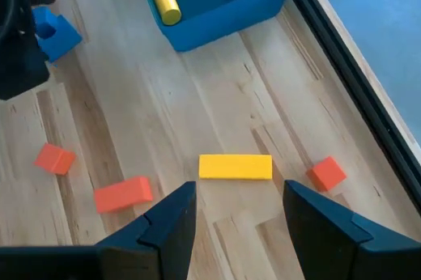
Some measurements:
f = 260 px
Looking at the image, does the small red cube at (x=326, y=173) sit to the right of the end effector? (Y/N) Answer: Y
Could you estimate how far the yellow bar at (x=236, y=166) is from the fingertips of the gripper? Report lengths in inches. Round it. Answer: 9 inches
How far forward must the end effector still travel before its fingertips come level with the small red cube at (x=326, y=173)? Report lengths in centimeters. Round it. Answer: 17 centimeters
